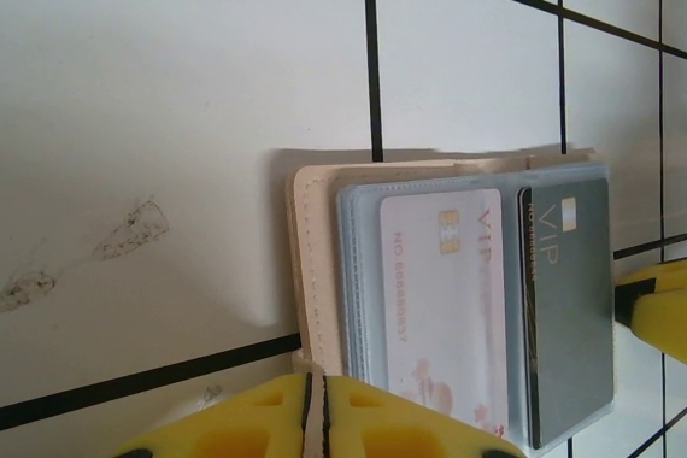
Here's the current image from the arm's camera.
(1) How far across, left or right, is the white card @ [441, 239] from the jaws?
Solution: 3.2 centimetres to the right
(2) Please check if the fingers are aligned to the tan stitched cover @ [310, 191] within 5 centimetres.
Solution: Yes
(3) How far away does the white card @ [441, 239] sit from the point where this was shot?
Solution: 12.4 centimetres
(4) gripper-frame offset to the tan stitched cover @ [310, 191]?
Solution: 0.1 centimetres to the left; 3.1 centimetres up; 3.2 centimetres forward
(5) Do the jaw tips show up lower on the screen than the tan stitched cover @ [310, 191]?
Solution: Yes
